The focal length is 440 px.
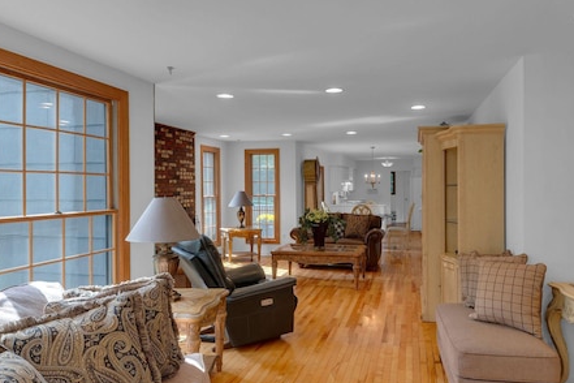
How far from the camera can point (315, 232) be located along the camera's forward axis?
20.6ft

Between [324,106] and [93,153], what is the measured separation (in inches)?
104

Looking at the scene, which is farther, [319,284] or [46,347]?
[319,284]

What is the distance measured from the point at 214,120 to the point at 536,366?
4.89m

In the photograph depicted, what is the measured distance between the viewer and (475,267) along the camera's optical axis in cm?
325

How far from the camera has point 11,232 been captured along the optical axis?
9.01 ft

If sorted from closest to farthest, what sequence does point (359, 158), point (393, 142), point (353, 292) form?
point (353, 292), point (393, 142), point (359, 158)

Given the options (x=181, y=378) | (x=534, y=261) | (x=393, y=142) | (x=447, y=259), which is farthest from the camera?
(x=393, y=142)

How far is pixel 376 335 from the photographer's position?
415 centimetres

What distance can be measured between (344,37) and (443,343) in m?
2.17

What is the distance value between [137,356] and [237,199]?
6.61m

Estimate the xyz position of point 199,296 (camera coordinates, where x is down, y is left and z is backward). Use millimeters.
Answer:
(728, 602, -3068)

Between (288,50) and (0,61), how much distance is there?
174 centimetres

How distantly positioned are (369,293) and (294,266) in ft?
7.34

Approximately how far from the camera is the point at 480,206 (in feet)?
12.2

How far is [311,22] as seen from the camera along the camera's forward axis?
8.35 ft

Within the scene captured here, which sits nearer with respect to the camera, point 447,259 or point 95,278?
point 95,278

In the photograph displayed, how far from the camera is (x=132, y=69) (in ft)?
11.7

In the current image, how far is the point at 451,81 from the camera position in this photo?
3.90 m

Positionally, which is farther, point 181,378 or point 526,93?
point 526,93

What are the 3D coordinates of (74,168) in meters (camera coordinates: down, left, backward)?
(-0.17, 1.57, -3.31)

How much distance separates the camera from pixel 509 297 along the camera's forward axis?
9.03 feet

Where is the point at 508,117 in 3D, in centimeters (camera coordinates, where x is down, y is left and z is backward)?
(-61, -183, -362)
